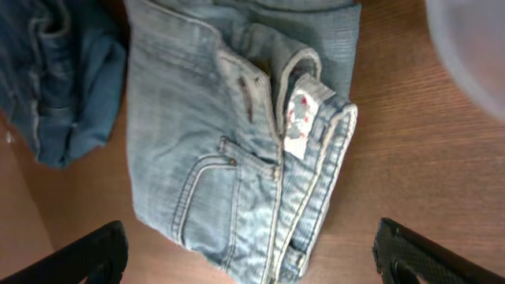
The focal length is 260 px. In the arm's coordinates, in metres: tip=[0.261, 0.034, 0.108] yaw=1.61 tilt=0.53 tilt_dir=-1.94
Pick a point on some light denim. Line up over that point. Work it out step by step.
Light denim: pixel (232, 197)
Going straight down, the gripper lands at: (307, 172)
Gap right in the image ≈ -0.063 m
Gap up in the image ≈ -0.038 m
Image right, in the arm's axes = (cos(yaw), sin(yaw)) = (cos(1.61), sin(1.61)) = (-0.039, 0.999)
Image up, in the arm's axes = (-sin(yaw), cos(yaw)) = (-0.999, -0.039)
Move = gap right × image right + gap up × image up = -0.063 × (-0.039, 0.999) + (-0.038) × (-0.999, -0.039) = (0.040, -0.061) m
New position = tip + move = (0.261, 0.034) + (0.040, -0.061) = (0.301, -0.027) m
Length of the move = √(0.040² + (-0.061)²) = 0.073 m
Lined up before moving (within 0.02 m)? 0.073 ≥ 0.02, so no
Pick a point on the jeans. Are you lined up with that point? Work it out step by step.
Jeans: pixel (64, 55)
Going straight down, the gripper lands at: (307, 172)
Gap right in the image ≈ -0.208 m
Gap up in the image ≈ 0.072 m
Image right, in the arm's axes = (cos(yaw), sin(yaw)) = (cos(1.61), sin(1.61)) = (-0.039, 0.999)
Image up, in the arm's axes = (-sin(yaw), cos(yaw)) = (-0.999, -0.039)
Move = gap right × image right + gap up × image up = -0.208 × (-0.039, 0.999) + 0.072 × (-0.999, -0.039) = (-0.064, -0.211) m
New position = tip + move = (0.261, 0.034) + (-0.064, -0.211) = (0.197, -0.177) m
Length of the move = √((-0.064)² + (-0.211)²) = 0.220 m
Lined up (within 0.02 m)? 0.220 ≥ 0.02, so no
